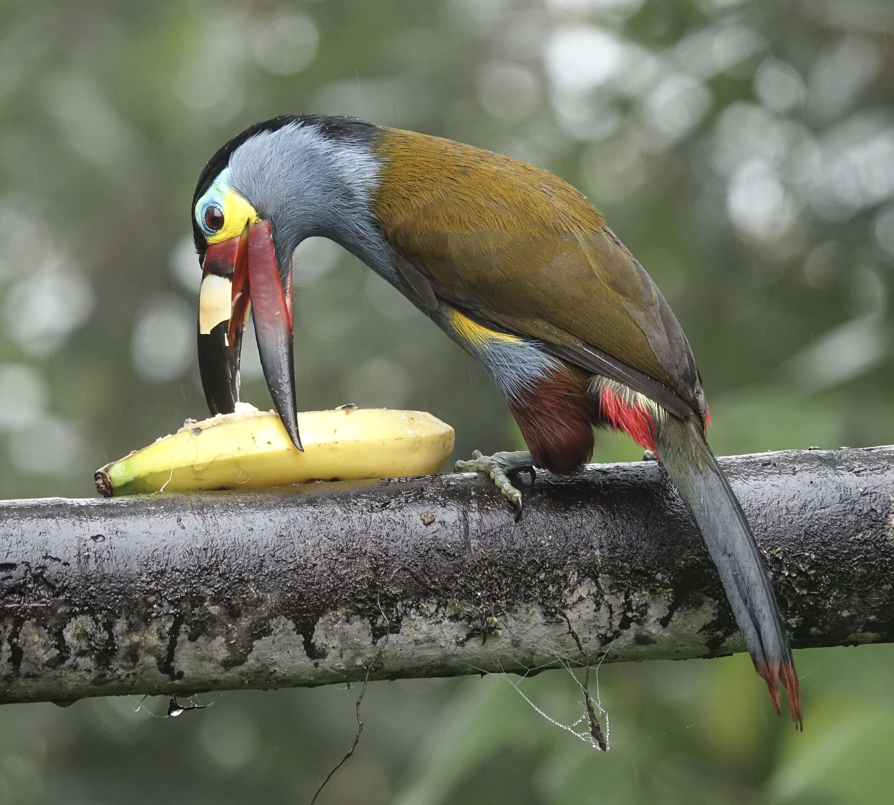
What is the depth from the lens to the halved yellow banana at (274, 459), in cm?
526.5
